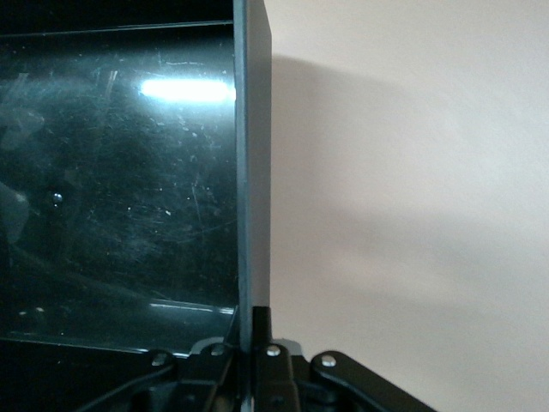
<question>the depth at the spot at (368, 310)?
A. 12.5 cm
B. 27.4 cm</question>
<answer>B.</answer>
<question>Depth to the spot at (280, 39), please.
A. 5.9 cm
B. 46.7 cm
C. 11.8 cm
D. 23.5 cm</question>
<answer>D.</answer>
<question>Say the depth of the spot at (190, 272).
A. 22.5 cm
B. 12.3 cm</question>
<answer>A.</answer>
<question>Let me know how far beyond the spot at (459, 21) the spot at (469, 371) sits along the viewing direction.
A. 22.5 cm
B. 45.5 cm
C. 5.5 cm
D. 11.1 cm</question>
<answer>C.</answer>
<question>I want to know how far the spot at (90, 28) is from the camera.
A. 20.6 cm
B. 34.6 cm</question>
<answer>A.</answer>
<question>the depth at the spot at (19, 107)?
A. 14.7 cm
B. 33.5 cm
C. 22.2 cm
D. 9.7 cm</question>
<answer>C.</answer>
